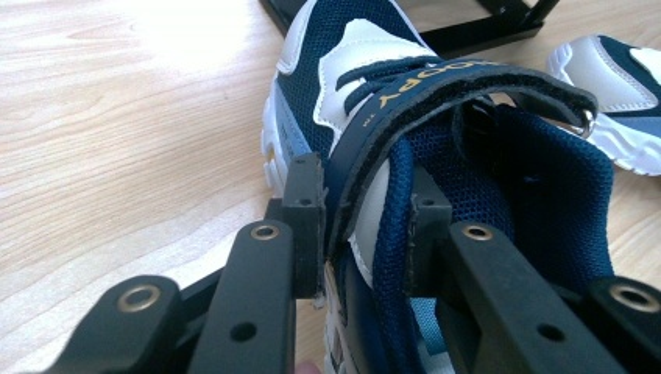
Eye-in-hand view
[request] What distance is the spot at pixel 21,142 from the camera at?
[reply] approximately 7.6in
[request] So how far away from us is the spot at pixel 106,212 in this picture?
[reply] approximately 7.2in
[request] Please identify which of the spot at pixel 268,86 and the spot at pixel 443,261 is nearest the camera.
[reply] the spot at pixel 443,261
